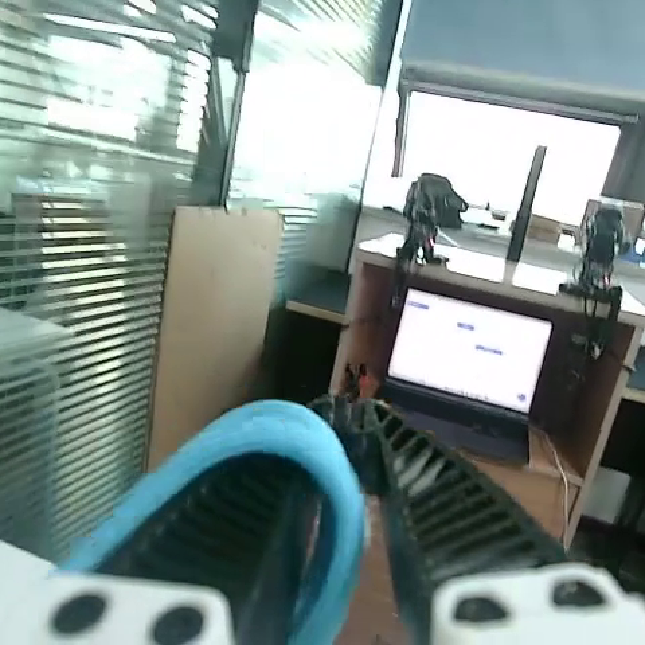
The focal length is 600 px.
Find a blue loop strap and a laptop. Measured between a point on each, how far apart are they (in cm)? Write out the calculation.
Blue loop strap: at (280, 429), depth ≈ 11.0 cm
Laptop: at (468, 359), depth ≈ 132.5 cm
Offset across the image ≈ 21.4 cm
Depth offset = 132.5 - 11.0 = 121.5 cm
Distance = √(offset across the image² + depth offset²) = √(21.4² + 121.5²) = 123.4 cm
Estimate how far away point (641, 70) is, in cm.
185.4
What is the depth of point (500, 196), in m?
2.157
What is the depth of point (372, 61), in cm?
183.5
